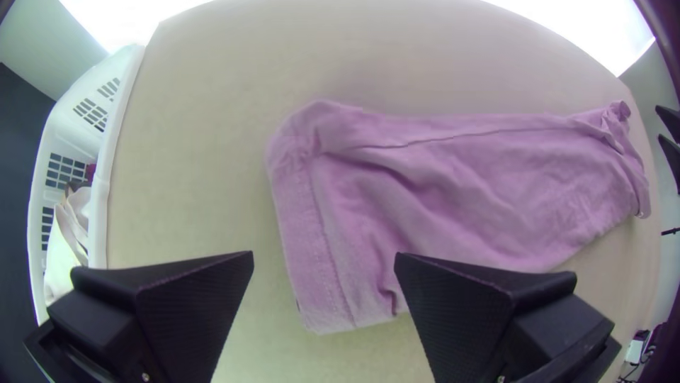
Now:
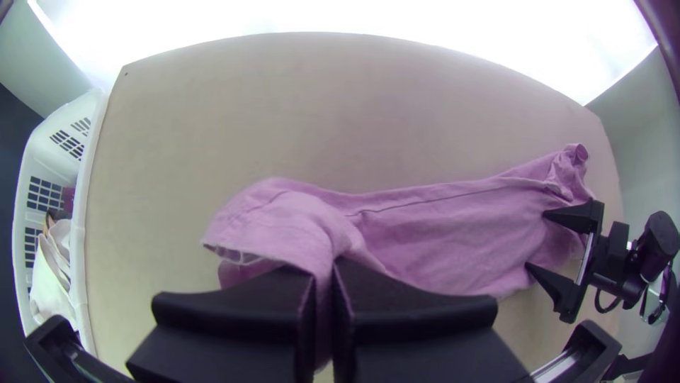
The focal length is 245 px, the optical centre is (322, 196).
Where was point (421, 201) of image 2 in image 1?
[513, 130]
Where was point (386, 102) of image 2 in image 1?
[459, 40]
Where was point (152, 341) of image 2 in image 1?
on the gripper
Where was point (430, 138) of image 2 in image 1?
[505, 76]
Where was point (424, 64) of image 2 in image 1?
[482, 15]
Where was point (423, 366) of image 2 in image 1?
on the gripper
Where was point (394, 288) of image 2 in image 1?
on the gripper
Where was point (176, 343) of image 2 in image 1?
on the gripper
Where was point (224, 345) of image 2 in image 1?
on the gripper
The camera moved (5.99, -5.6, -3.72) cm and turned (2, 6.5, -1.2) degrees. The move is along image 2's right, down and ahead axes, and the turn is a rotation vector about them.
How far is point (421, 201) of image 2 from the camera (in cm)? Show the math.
Same point in image 1: (513, 130)
Lens distortion: too large to triangulate
Depth ≈ 22.7 cm
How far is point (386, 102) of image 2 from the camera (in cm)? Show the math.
Same point in image 1: (459, 40)
Lens distortion: too large to triangulate
Depth ≈ 25.9 cm
